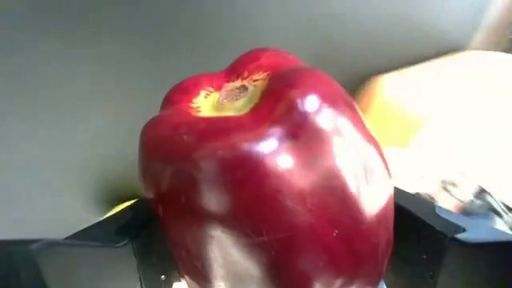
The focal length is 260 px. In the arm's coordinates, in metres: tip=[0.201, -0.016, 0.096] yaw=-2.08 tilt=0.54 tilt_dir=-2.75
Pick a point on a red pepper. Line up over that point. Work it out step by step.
Red pepper: pixel (268, 167)
Going straight down, the gripper lands at: (200, 73)
Gap right in the image ≈ -0.021 m (measured in the arm's xy plane; from this camera angle, the point appears right of the landing spot)
Gap up in the image ≈ 0.044 m (measured in the arm's xy plane; from this camera angle, the point appears below the landing spot)
Image right, in the arm's axes = (cos(yaw), sin(yaw)) = (cos(-2.08), sin(-2.08)) = (-0.487, -0.873)
Image up, in the arm's axes = (-sin(yaw), cos(yaw)) = (0.873, -0.487)
Move = gap right × image right + gap up × image up = -0.021 × (-0.487, -0.873) + 0.044 × (0.873, -0.487) = (0.049, -0.003) m
New position = tip + move = (0.201, -0.016) + (0.049, -0.003) = (0.250, -0.019) m
Distance to move = √(0.049² + (-0.003)²) = 0.049 m
Lined up to begin with (within 0.02 m)? 0.049 ≥ 0.02, so no
